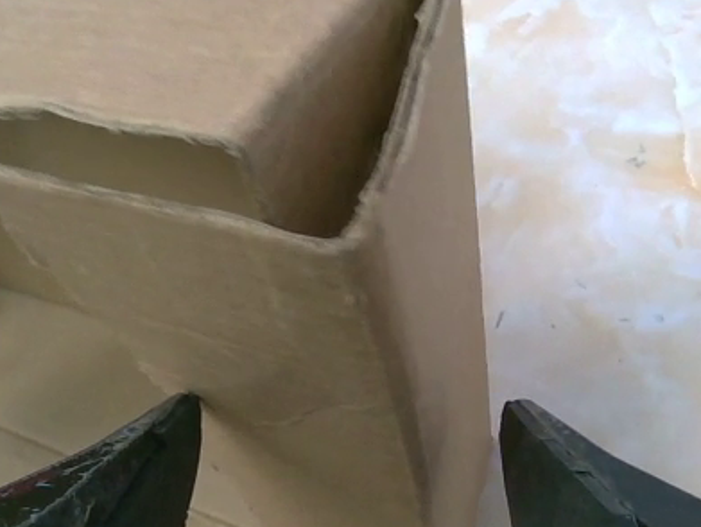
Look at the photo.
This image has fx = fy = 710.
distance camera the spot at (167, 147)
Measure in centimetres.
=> Somewhere near 8.0 centimetres.
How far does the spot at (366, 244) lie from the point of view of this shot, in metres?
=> Close to 0.082 metres.
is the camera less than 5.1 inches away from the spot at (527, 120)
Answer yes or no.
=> No
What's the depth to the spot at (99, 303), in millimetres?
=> Depth: 126 millimetres.
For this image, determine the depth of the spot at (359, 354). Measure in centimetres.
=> The depth is 9.8 centimetres.
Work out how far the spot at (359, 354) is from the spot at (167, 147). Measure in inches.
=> Estimated: 1.5 inches.
